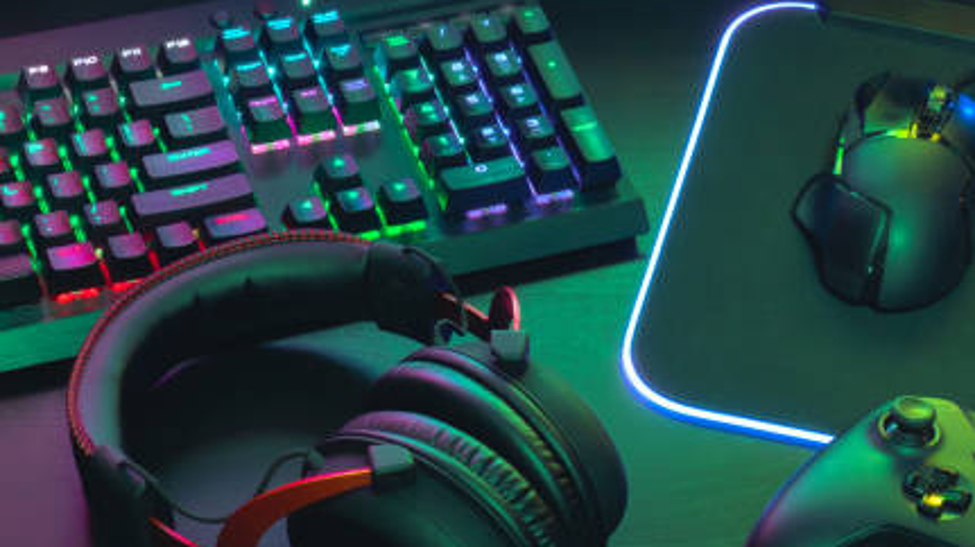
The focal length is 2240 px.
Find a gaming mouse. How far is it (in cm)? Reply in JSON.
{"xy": [899, 193], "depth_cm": 89.7}
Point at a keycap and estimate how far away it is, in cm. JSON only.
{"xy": [193, 200], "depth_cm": 89.1}
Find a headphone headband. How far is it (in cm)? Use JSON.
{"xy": [231, 322], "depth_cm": 86.2}
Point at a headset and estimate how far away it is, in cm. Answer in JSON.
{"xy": [390, 480], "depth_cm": 73.1}
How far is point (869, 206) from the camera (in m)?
0.90
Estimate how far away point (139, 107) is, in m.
0.92
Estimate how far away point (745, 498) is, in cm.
85.3
